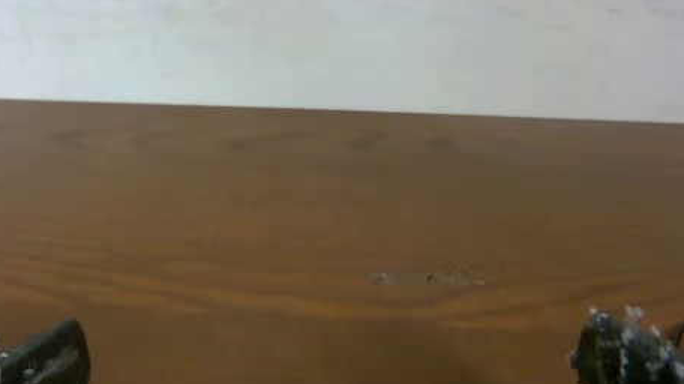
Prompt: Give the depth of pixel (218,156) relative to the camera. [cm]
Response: approx. 49.8 centimetres

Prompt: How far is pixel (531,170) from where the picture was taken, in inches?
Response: approx. 19.6 inches

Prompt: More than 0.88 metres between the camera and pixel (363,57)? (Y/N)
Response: N

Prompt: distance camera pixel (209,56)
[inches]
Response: approx. 22.3 inches

